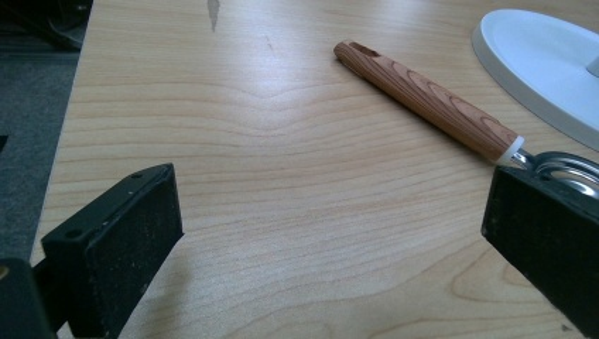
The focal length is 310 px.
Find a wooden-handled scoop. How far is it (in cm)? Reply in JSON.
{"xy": [475, 129], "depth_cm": 16.4}
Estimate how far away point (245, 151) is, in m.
0.144
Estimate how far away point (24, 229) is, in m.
0.711
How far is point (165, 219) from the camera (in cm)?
8.0
